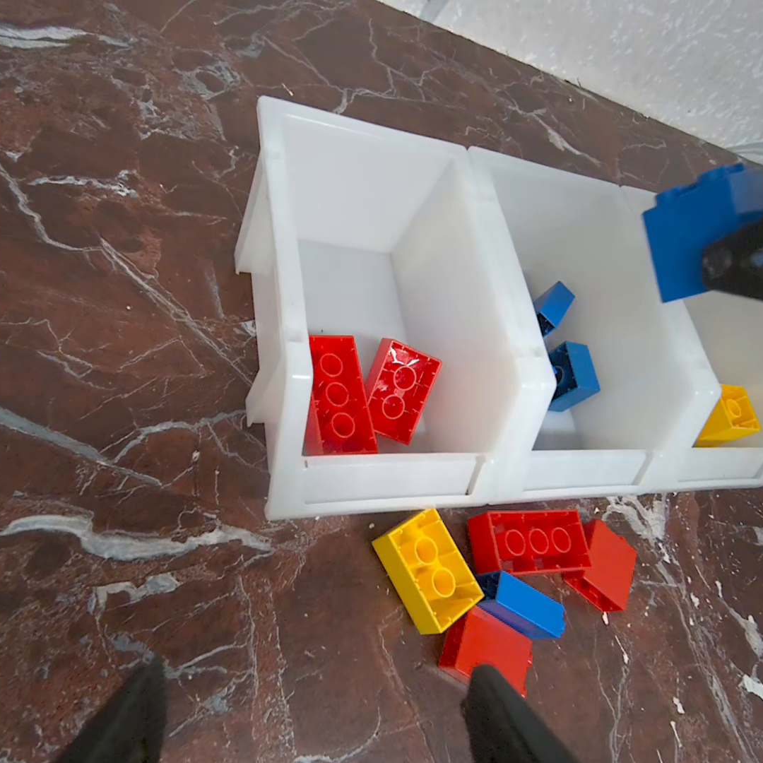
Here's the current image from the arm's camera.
Input: Moving the blue lego @ <518, 605> away from the photo's centre by pulling: which side is the puller on, left or right?
Output: right
Input: If this photo were rotated 180 degrees, would the blue lego @ <518, 605> end up right of centre?
Output: no
Input: After mirroring the image top-to-bottom, is the red lego @ <523, 542> on the right or left side?
Output: right
